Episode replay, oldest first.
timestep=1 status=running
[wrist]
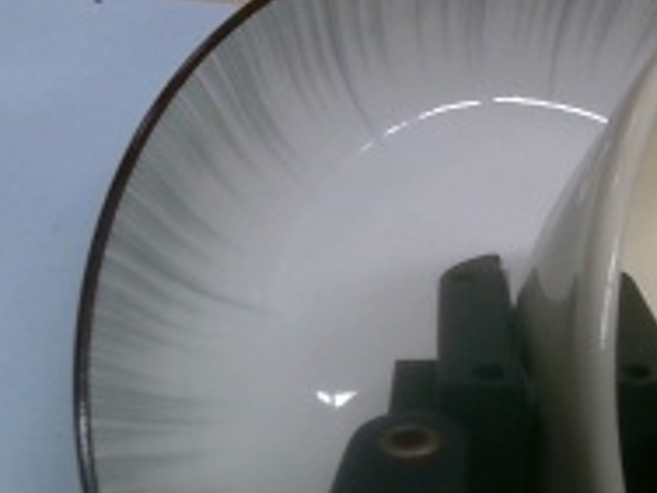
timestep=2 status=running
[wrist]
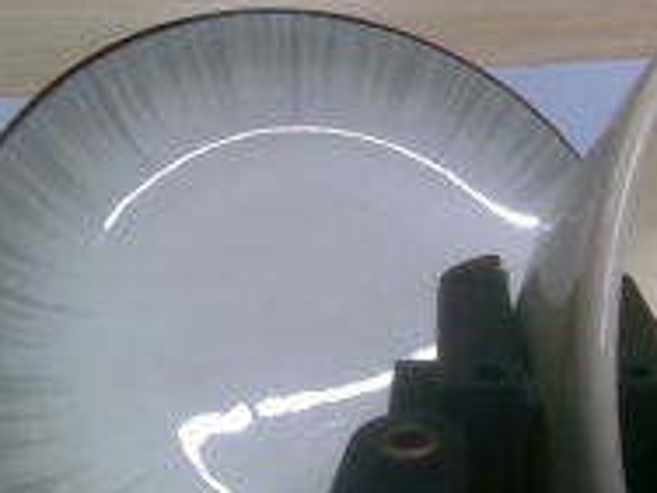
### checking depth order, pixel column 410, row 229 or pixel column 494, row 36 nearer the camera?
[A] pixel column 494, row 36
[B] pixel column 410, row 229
[B] pixel column 410, row 229

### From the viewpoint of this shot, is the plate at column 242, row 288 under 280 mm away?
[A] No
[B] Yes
[B] Yes

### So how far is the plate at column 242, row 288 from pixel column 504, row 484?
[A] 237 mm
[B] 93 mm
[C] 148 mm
[C] 148 mm

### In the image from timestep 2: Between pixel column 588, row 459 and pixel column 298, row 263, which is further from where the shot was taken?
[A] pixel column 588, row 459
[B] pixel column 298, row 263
[B] pixel column 298, row 263

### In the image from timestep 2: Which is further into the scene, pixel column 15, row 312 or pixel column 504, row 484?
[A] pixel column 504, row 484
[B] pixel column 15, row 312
[B] pixel column 15, row 312

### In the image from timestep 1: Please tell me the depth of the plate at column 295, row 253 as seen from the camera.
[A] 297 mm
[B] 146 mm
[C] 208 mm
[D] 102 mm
[B] 146 mm

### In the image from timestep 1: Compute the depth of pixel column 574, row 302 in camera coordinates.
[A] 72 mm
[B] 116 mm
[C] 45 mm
[A] 72 mm

